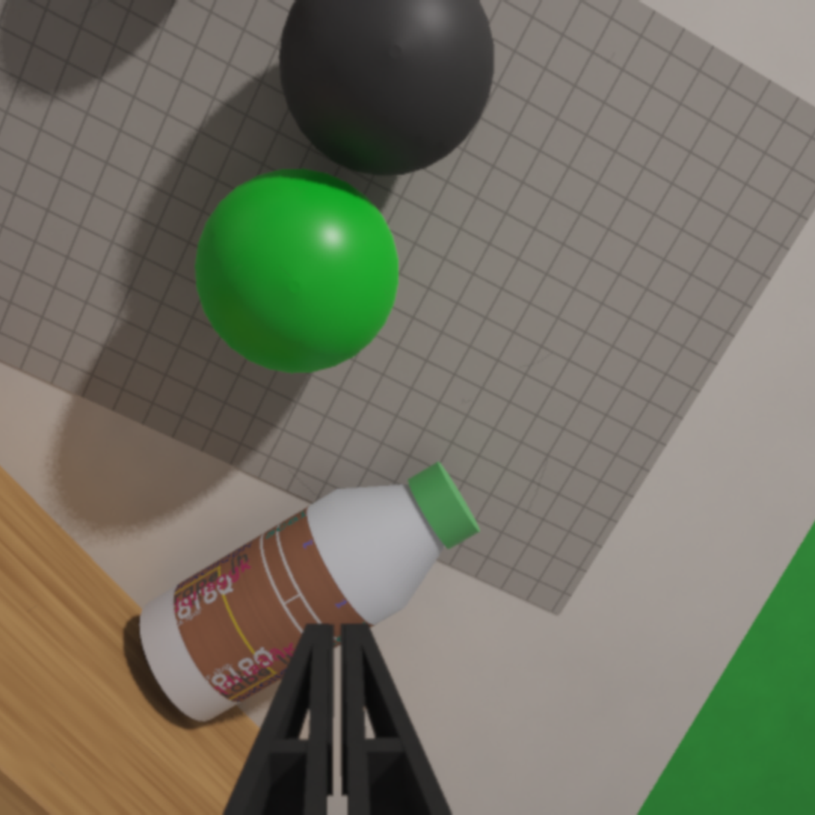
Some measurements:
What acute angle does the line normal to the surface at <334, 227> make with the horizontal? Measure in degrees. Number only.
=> 53
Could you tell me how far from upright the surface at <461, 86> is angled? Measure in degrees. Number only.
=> 50
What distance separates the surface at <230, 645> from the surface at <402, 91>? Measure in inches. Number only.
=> 8
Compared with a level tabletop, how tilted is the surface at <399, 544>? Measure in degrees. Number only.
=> 29
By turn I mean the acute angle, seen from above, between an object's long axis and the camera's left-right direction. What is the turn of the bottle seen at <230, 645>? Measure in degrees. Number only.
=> 31
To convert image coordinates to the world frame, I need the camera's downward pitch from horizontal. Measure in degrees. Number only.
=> 73
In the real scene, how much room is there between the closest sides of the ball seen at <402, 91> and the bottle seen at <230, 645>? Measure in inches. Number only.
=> 4
